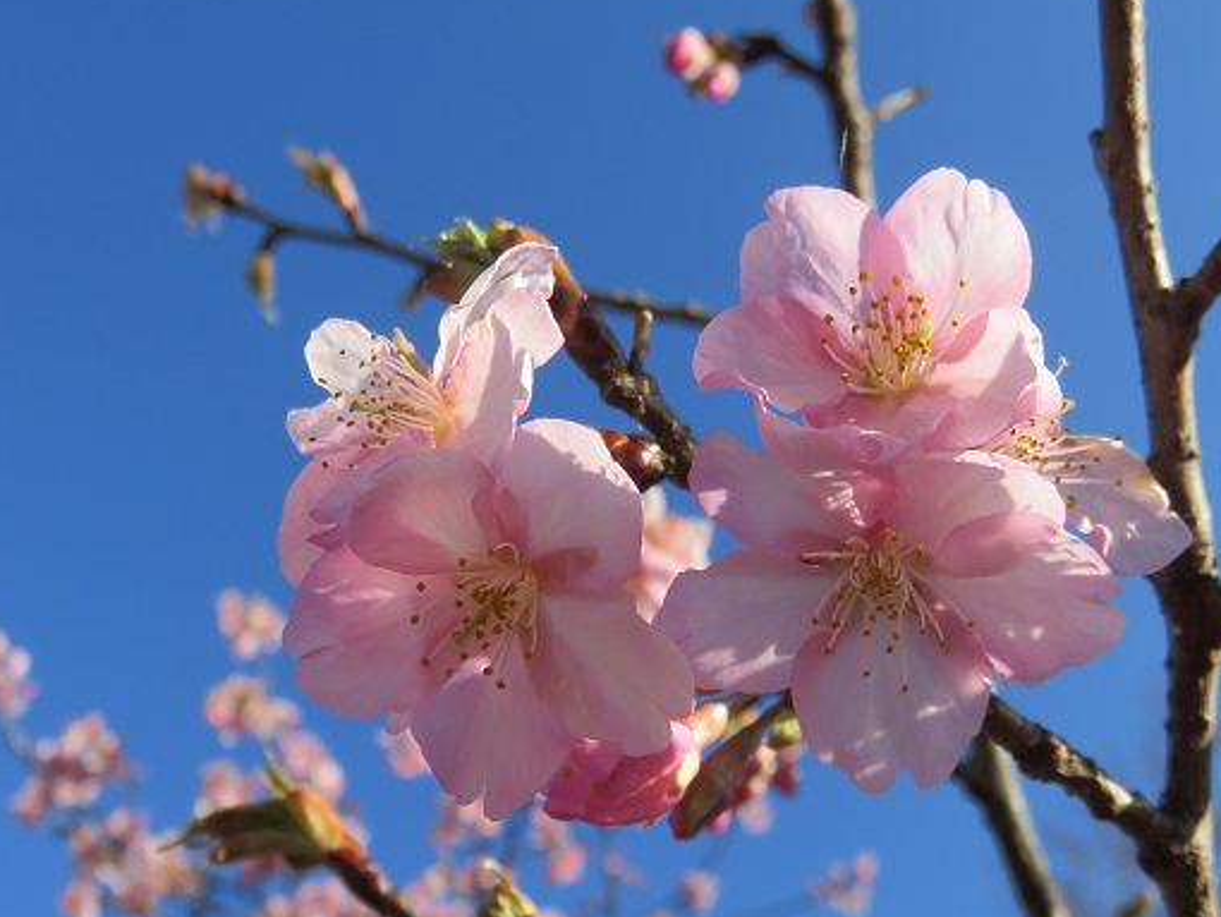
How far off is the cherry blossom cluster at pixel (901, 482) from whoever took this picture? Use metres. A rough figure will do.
Estimated at 0.13 metres.
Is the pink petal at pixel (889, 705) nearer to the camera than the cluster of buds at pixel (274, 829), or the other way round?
Pretty sure it's the pink petal.
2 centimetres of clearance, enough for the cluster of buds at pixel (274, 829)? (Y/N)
Y.
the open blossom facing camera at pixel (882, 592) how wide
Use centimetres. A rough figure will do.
Best guess: 3 centimetres.
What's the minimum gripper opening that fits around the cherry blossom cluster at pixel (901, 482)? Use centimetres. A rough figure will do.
It measures about 4 centimetres.
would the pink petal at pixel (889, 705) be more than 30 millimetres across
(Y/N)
N.
